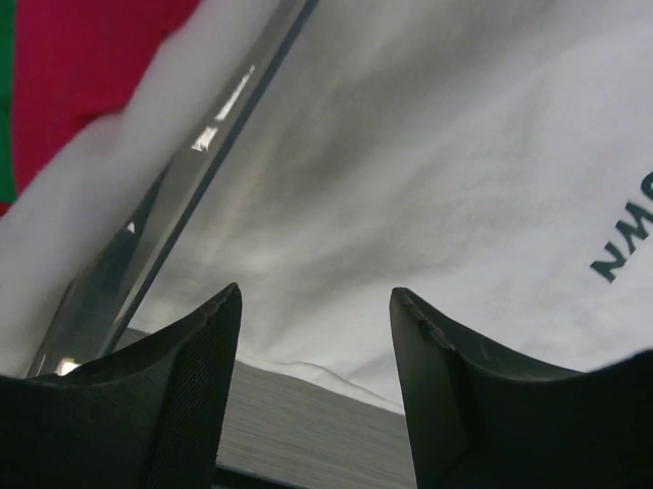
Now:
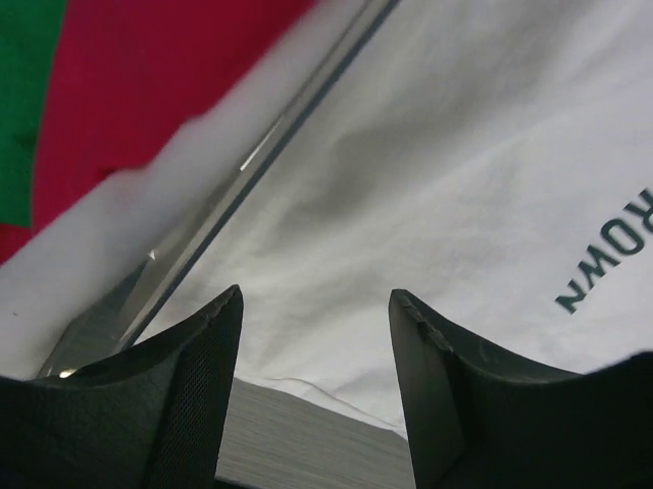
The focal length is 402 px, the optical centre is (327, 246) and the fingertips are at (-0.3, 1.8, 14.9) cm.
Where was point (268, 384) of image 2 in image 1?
[276, 368]
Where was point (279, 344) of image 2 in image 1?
[284, 325]
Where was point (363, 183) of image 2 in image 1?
[364, 140]
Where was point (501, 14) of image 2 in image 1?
out of view
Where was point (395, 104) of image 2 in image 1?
[393, 44]
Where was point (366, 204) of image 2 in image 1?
[369, 163]
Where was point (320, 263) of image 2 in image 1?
[323, 234]
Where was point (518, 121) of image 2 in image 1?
[535, 57]
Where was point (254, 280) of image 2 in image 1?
[252, 255]
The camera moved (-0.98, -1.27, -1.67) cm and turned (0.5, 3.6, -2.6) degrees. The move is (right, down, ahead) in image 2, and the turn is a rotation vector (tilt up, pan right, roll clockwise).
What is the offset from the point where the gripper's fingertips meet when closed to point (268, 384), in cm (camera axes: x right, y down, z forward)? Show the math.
Same point in image 1: (276, 368)
Lens distortion: small
Without the rotation = (276, 368) rotated by (-0.5, -3.6, 2.6) degrees = (244, 370)
Disparity in x = 244 - 268 = -24 px
Pixels from centre = 244 - 327 = -83 px
Depth = (focal length × move right - pixels from centre × move ahead) / disparity = (402 × (-0.98) - (-83) × (-1.67)) / (-24) = (-393.96 - 138.61) / (-24) = -532.57 / (-24) = 22.2 cm
Right of the camera = (x - centre x) × depth / focal length = (268 - 327) × 22.2 / 402 = -3.3 cm
Down from the camera = (y - centre y) × depth / focal length = (384 - 246) × 22.2 / 402 = 7.6 cm
From the fingertips = (right, down, depth) - fingertips = (-3.3, 7.6, 22.2) - (-0.3, 1.8, 14.9) = (-3.0, 5.8, 7.3) cm
Between the fingers? no
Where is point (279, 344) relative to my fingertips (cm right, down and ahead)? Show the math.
Same point in image 1: (284, 325)
Lens distortion: small
Without the rotation = (284, 325) rotated by (-0.5, -3.6, 2.6) degrees = (254, 327)
Disparity in x = 254 - 279 = -25 px
Pixels from centre = 254 - 327 = -73 px
Depth = (focal length × move right - pixels from centre × move ahead) / disparity = (402 × (-0.98) - (-73) × (-1.67)) / (-25) = (-393.96 - 121.91) / (-25) = -515.87 / (-25) = 20.6 cm
Right of the camera = (x - centre x) × depth / focal length = (279 - 327) × 20.6 / 402 = -2.5 cm
Down from the camera = (y - centre y) × depth / focal length = (344 - 246) × 20.6 / 402 = 5.0 cm
From the fingertips = (right, down, depth) - fingertips = (-2.5, 5.0, 20.6) - (-0.3, 1.8, 14.9) = (-2.2, 3.2, 5.7) cm
Between the fingers? no
